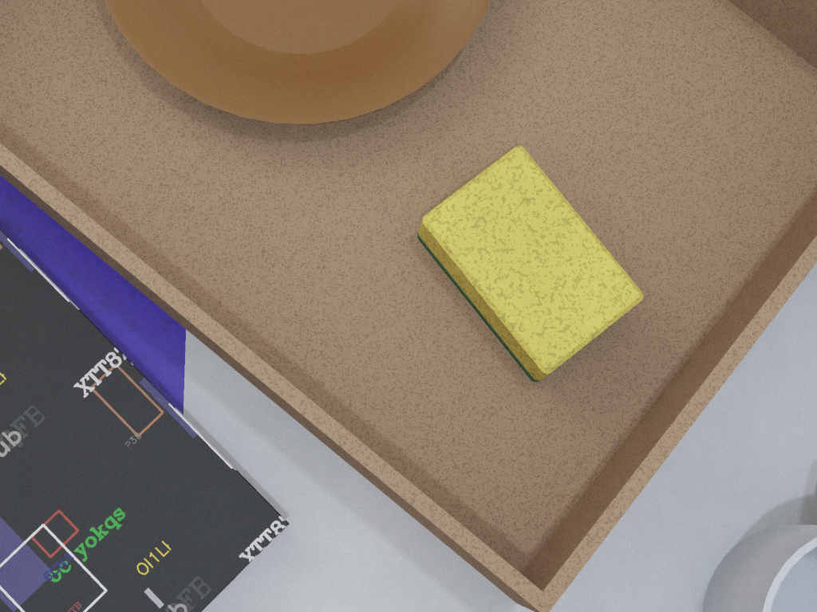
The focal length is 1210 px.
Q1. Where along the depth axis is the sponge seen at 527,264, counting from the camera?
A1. ~534 millimeters

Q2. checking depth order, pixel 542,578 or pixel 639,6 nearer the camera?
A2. Pixel 542,578

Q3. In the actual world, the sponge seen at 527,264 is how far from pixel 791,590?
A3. ~191 millimeters

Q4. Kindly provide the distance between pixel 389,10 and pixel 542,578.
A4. ~276 millimeters

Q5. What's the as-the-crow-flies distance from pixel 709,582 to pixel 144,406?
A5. ~266 millimeters

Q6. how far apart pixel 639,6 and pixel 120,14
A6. ~248 millimeters

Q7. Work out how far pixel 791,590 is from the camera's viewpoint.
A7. ~550 millimeters

